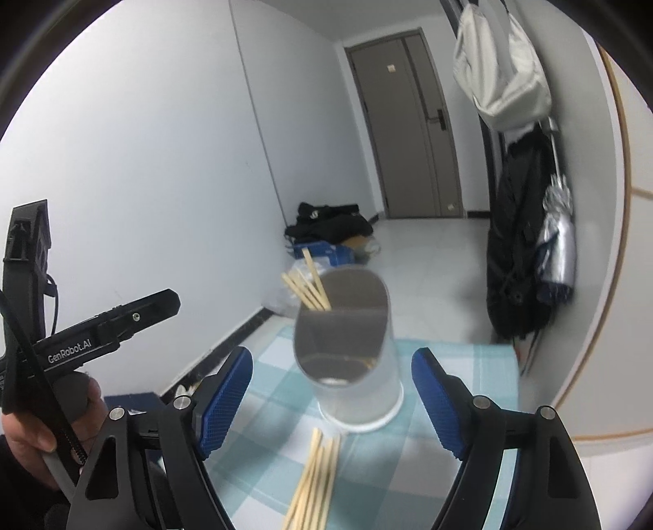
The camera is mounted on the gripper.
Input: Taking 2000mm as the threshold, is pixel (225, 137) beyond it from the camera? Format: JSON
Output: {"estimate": false}
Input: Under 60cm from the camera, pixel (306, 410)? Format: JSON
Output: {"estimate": true}
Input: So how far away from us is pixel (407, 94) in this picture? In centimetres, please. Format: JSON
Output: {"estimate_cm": 185.2}
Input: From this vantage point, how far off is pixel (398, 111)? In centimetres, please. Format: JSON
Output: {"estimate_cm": 200.5}
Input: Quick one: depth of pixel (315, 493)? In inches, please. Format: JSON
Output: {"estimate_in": 8.1}
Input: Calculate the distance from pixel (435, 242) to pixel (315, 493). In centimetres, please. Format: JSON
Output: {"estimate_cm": 192.3}
